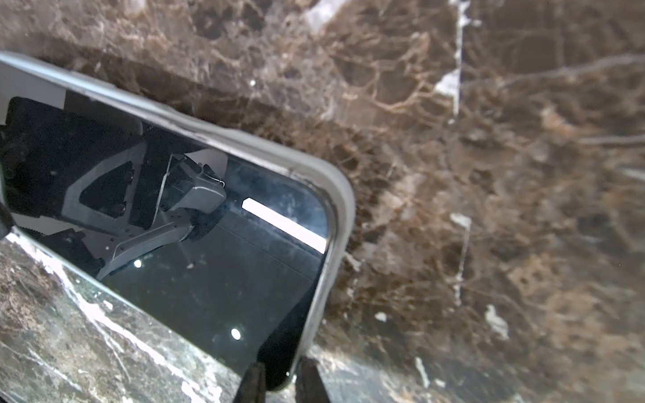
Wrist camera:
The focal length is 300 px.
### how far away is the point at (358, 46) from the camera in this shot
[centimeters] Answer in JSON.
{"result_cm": 7.7}

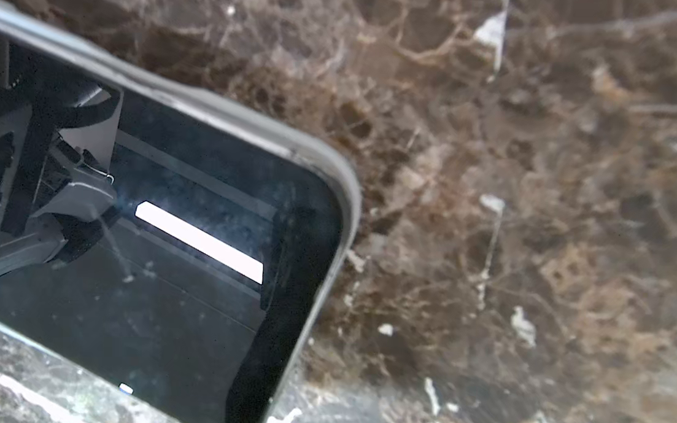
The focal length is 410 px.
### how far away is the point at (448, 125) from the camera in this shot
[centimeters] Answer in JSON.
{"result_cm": 9.1}

